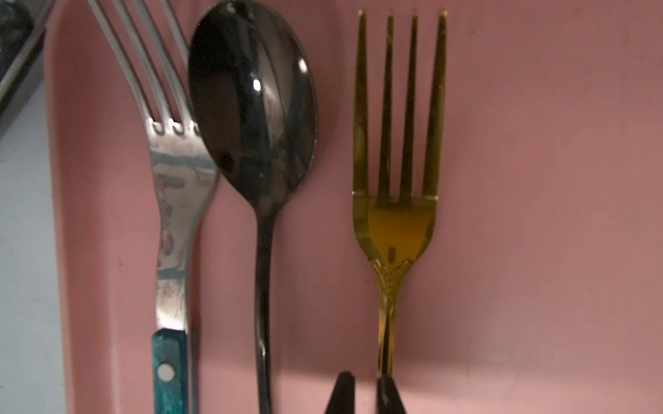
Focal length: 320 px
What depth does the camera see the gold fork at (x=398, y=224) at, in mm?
~95 mm

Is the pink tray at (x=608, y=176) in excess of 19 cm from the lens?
No

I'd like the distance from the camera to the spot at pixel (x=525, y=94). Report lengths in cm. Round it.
~9 cm

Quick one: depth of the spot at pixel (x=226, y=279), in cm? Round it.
~12 cm

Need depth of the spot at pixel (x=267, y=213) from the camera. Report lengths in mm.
~101 mm

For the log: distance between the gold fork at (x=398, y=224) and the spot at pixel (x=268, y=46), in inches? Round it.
~2 in

